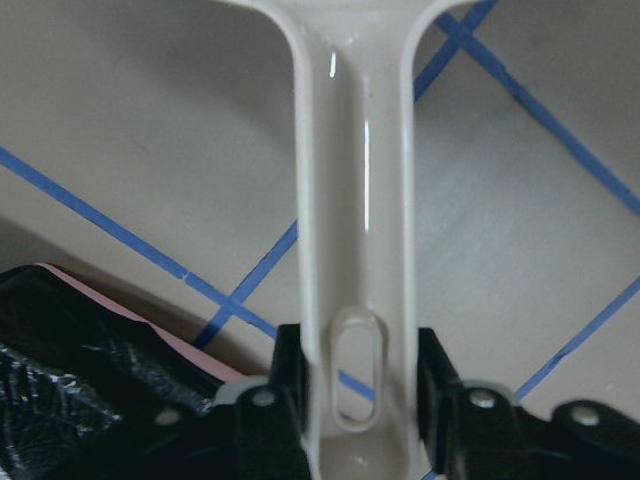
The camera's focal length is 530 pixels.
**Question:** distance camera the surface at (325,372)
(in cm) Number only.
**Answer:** 14.7

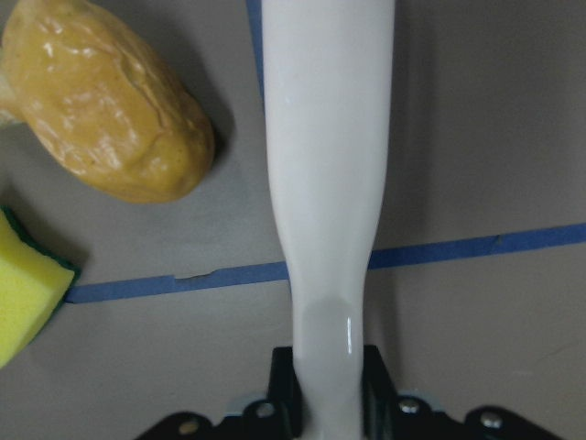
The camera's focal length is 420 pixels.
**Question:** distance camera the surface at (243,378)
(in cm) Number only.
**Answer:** 22.7

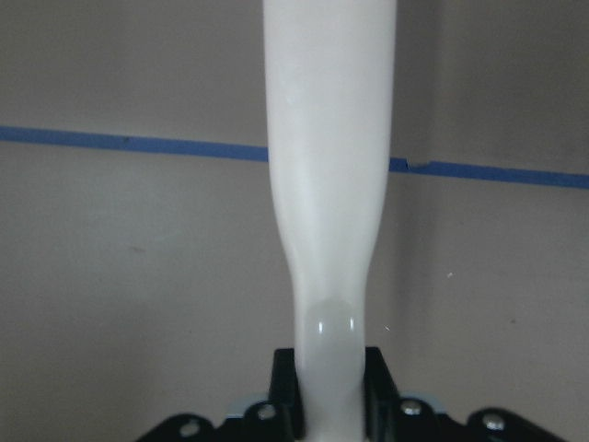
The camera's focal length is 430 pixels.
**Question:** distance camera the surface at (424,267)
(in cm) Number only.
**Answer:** 31.2

